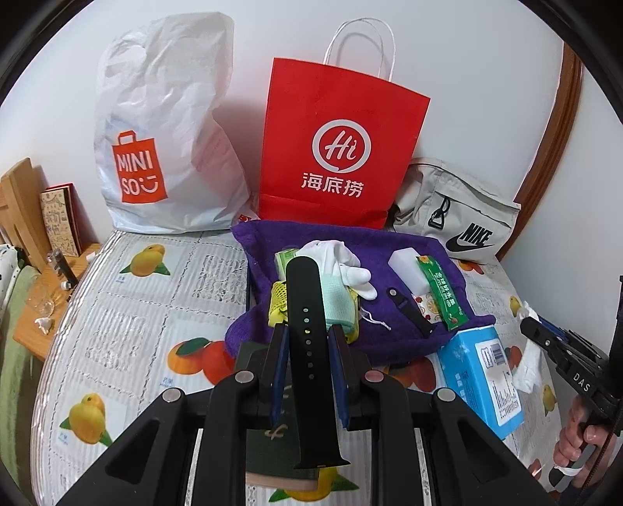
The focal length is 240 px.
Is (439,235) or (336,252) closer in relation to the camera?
(336,252)

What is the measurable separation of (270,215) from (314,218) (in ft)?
0.25

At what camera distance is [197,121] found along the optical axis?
21.0 centimetres

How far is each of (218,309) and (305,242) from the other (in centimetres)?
16.6

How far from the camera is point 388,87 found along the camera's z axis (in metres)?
0.24

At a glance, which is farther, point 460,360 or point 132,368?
point 460,360

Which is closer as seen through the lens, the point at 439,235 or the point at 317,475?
the point at 317,475

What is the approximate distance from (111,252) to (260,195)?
272 millimetres

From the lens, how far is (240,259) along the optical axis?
0.34 m

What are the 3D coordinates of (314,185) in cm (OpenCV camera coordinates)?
(1.1, -13.2, 35.6)

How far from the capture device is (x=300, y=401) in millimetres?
107

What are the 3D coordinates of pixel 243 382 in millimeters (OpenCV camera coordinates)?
(-22, 39, 75)

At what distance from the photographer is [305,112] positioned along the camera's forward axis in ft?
0.90

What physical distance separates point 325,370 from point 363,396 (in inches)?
1.63

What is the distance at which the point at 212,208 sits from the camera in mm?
322

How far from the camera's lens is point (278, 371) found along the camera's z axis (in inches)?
3.32

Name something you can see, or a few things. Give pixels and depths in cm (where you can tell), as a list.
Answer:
- black watch strap (309, 350): 11.9 cm
- white glove (334, 256): 27.1 cm
- green packet (442, 295): 31.3 cm
- red paper bag (338, 143): 30.5 cm
- purple towel (331, 237)
- mint cloth (336, 301): 24.8 cm

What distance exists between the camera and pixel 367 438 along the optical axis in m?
0.20
